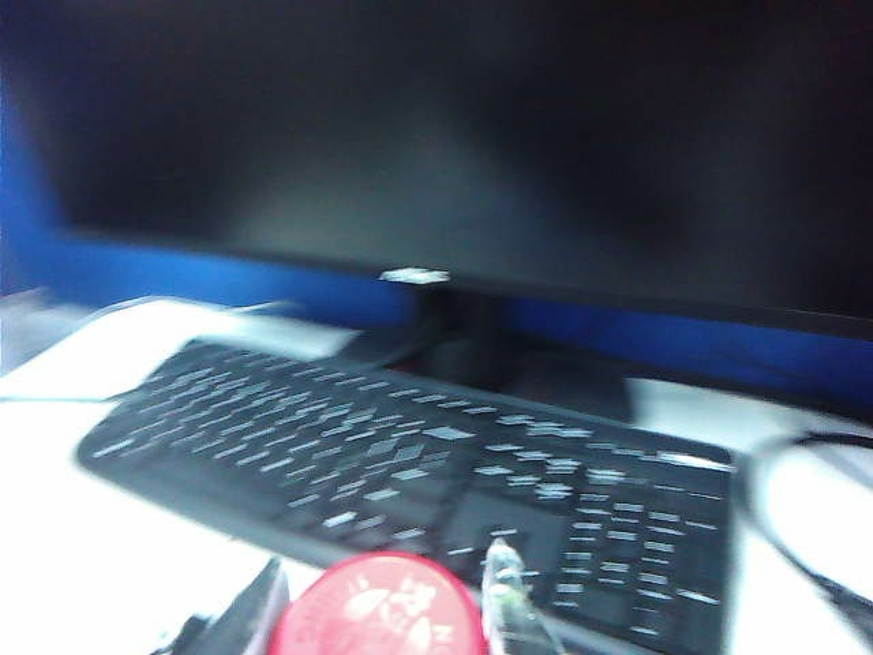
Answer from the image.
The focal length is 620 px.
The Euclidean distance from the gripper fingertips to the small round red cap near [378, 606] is 9 mm.
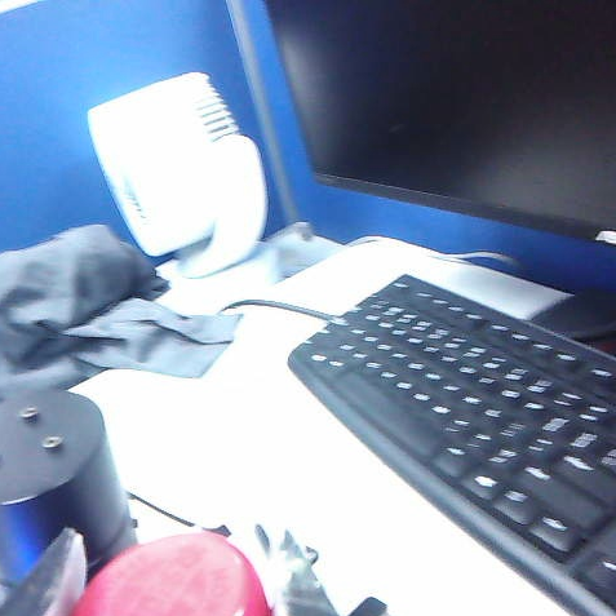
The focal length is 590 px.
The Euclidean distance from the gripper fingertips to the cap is 11 mm.
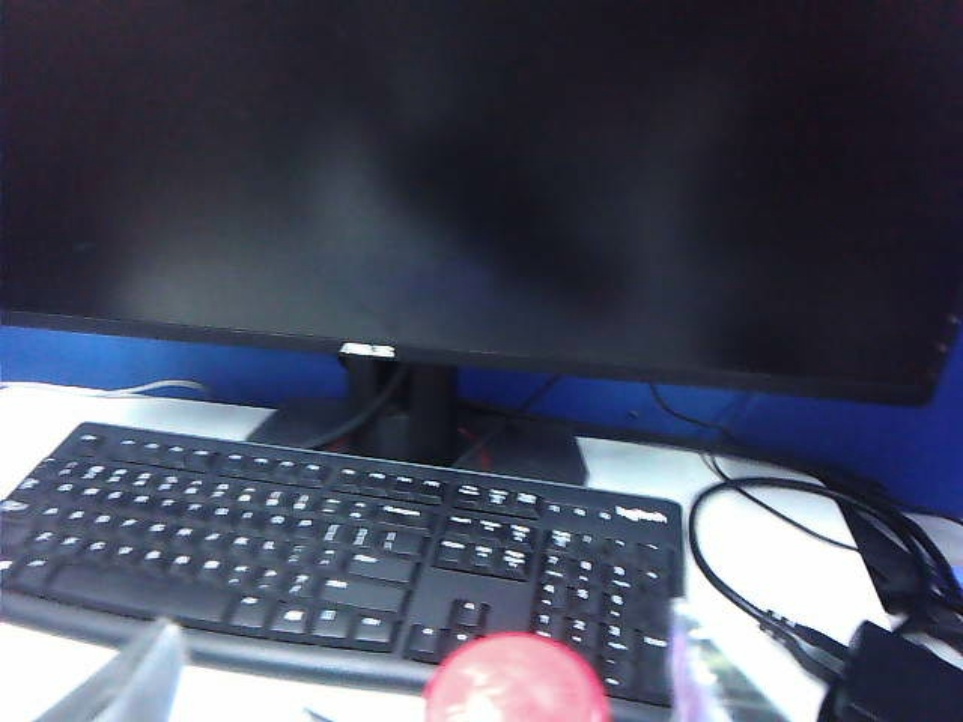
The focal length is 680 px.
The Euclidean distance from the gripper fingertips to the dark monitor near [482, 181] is 275 mm.
